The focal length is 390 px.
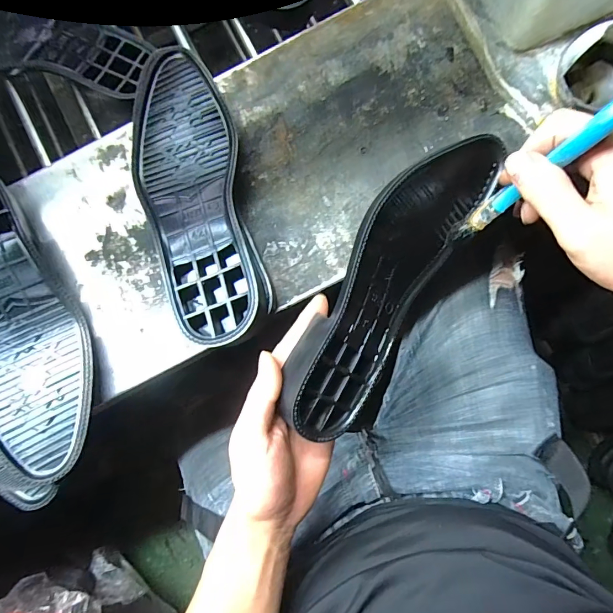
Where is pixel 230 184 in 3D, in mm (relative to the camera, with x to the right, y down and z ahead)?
(-66, -106, 335)

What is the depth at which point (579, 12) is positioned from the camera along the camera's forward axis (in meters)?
0.30

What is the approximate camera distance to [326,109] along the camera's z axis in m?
0.37

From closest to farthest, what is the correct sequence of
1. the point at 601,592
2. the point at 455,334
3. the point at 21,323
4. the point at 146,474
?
the point at 601,592 < the point at 21,323 < the point at 455,334 < the point at 146,474

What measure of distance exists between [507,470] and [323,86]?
433mm

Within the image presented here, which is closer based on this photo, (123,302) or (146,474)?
(123,302)

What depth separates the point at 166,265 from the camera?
311 mm

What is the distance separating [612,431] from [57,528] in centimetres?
127.5

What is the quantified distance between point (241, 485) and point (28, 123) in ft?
1.47

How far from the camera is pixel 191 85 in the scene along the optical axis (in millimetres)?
367

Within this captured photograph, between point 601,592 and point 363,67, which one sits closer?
point 601,592

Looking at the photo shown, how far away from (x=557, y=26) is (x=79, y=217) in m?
0.44

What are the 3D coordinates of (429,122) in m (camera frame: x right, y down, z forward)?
(0.114, -0.171, 0.360)

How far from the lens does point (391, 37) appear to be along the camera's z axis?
14.61 inches

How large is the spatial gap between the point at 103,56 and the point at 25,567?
949 millimetres

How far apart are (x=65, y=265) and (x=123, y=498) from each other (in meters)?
0.91

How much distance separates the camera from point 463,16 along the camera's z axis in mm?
359

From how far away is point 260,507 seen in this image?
27.3 centimetres

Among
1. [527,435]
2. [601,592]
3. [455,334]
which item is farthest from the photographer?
[455,334]

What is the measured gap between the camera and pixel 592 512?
40.16 inches

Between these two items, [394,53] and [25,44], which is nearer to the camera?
[394,53]

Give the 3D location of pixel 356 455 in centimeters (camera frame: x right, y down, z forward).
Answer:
(6.0, 17.9, 46.3)

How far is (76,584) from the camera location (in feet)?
2.81
